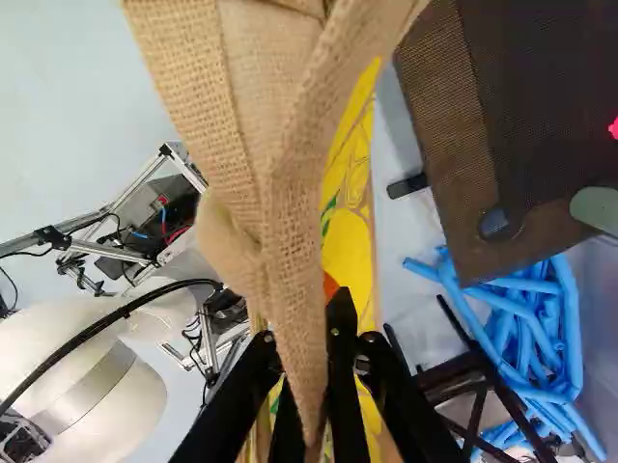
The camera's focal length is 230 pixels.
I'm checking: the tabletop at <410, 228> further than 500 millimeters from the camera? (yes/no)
yes
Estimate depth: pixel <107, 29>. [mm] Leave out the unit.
911
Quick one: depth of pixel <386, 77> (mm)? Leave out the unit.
936
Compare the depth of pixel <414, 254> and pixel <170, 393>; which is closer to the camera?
pixel <414, 254>
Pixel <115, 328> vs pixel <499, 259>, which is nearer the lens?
pixel <115, 328>
